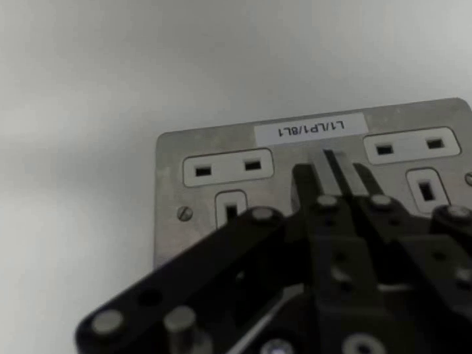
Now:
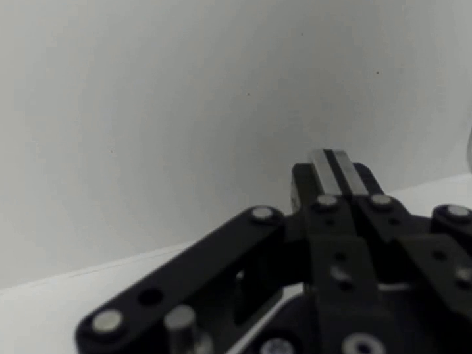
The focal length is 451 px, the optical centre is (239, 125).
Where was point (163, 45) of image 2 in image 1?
out of view
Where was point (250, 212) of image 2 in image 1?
on the gripper
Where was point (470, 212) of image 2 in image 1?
on the gripper
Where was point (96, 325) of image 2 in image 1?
on the gripper
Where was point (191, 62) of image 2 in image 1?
out of view
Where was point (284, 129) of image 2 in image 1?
out of view
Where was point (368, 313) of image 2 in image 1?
on the gripper
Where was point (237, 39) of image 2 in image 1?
out of view
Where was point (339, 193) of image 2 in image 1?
on the gripper
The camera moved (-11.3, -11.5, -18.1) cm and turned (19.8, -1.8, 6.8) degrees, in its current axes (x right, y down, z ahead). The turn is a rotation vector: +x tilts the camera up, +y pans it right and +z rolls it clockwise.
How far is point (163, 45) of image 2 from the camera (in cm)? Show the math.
Same point in image 1: out of view, so can't triangulate
Depth by eye ≈ 38.5 cm
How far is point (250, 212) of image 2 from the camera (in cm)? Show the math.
Same point in image 1: it moves with the camera, so can't triangulate
Depth by eye ≈ 12.1 cm
